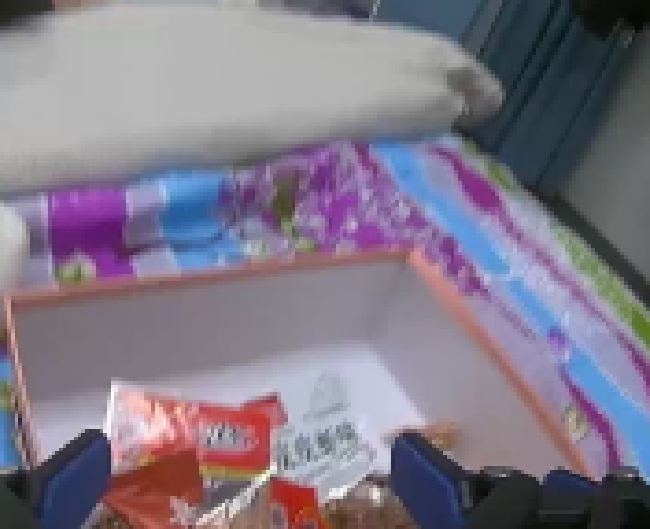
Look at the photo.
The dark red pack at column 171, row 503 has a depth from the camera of 277 millimetres.
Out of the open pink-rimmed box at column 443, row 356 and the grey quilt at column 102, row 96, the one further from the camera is the grey quilt.
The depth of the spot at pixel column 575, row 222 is 2386 millimetres.
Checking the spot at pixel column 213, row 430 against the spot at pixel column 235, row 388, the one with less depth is the spot at pixel column 213, row 430.
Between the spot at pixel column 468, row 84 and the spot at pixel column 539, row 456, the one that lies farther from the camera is the spot at pixel column 468, row 84.
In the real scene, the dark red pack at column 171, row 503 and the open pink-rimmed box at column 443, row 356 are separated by 276 millimetres, point to point.
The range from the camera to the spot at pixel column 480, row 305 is 648 millimetres.
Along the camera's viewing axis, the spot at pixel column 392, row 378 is 534 millimetres out.
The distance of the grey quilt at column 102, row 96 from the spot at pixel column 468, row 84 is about 722 millimetres.
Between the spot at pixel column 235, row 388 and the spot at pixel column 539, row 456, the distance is 254 millimetres.
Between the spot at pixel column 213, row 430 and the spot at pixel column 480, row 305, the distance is 398 millimetres.
